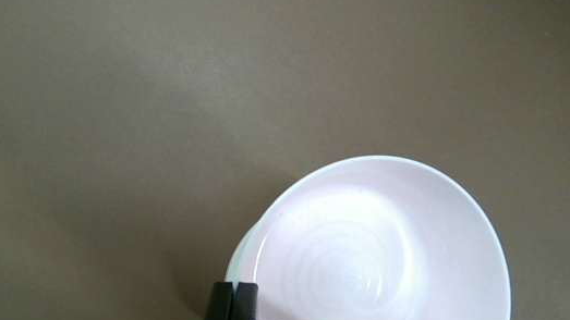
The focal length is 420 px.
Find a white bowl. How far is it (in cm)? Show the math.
Position in the image: (241, 259)
Endpoints: (258, 221), (511, 311)
Span in pixels = √((511 − 258)² + (311 − 221)²) = 269 px
True span ≈ 10.5 cm
Depth = focal length × true span ÷ span in pixels = 420 × 10.5 ÷ 269 = 16.4 cm
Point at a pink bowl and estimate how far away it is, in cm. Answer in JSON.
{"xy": [383, 274], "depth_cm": 20.0}
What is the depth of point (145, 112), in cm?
29.6
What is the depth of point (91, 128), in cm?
29.1
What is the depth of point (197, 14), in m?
0.302
